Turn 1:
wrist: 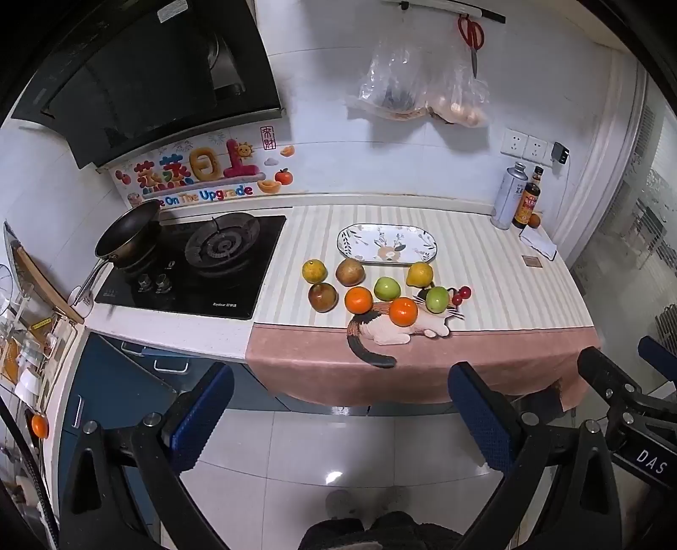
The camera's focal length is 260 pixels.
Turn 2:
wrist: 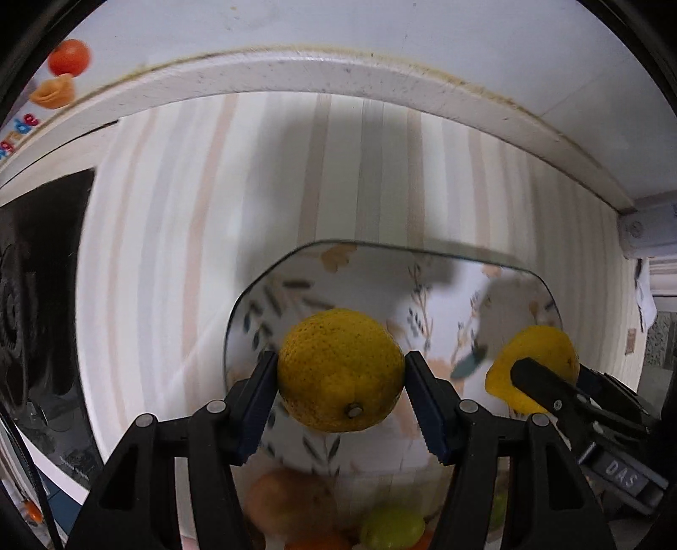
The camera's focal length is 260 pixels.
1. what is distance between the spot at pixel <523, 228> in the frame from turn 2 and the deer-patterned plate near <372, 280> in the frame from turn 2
About 0.166 meters
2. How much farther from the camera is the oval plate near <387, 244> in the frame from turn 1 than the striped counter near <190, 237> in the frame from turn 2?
0.554 meters
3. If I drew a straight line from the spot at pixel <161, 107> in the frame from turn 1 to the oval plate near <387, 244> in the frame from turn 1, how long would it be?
About 0.720 meters
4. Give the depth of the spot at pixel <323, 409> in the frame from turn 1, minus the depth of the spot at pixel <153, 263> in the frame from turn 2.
0.897 meters
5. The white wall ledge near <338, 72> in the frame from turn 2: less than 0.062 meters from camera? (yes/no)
No
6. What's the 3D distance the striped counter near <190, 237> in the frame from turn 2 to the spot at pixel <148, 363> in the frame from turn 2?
About 0.106 meters
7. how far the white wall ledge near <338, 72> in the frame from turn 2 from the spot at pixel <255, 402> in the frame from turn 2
About 0.221 meters
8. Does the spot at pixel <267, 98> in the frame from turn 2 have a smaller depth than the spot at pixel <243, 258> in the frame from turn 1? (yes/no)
Yes
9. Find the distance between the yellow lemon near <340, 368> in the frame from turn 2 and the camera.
About 0.093 meters
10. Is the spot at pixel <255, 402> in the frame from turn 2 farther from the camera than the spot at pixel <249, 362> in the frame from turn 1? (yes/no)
No
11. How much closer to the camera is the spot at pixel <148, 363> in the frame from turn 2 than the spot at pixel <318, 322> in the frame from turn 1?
0.420 meters
